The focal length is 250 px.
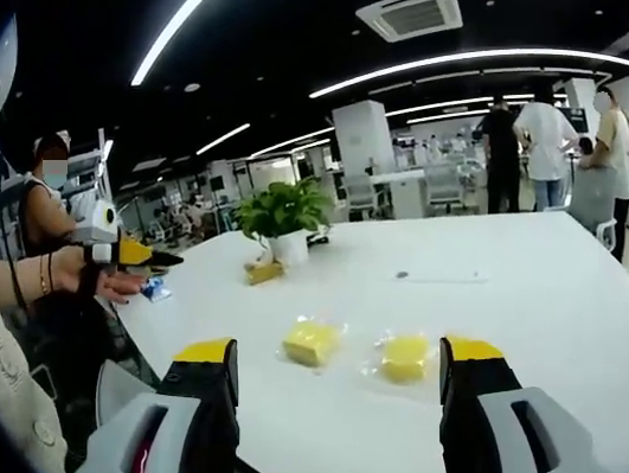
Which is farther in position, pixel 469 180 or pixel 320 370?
pixel 469 180

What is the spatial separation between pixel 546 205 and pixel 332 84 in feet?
12.523

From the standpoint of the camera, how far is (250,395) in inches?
14.72

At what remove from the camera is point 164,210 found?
5266 millimetres

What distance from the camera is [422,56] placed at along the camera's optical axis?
2.921 metres

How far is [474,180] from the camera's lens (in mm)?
2723

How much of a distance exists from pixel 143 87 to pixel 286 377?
3.712m

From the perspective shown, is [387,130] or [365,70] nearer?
[365,70]

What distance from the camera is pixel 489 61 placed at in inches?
118.80

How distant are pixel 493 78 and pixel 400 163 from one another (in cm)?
321.2

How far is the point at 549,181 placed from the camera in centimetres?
141.0

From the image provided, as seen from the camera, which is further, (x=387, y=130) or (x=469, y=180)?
(x=387, y=130)

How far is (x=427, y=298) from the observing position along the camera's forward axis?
0.537 meters

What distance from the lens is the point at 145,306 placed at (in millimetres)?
860

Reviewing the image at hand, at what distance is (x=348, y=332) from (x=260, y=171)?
18.151ft

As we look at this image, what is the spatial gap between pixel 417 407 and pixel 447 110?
6.644 metres

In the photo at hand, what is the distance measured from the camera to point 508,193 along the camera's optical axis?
2.188 m

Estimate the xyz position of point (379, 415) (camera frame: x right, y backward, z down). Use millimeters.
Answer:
(87, -283, 258)

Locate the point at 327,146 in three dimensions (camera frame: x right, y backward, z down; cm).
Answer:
(27.9, -554.8, -208.8)

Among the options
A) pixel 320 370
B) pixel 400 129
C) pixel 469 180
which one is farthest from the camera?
pixel 400 129

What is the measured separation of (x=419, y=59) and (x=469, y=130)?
2.851 metres

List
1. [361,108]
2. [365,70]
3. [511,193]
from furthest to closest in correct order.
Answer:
[361,108]
[365,70]
[511,193]

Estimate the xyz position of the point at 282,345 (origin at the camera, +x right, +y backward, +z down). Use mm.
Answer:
(-73, -505, 236)
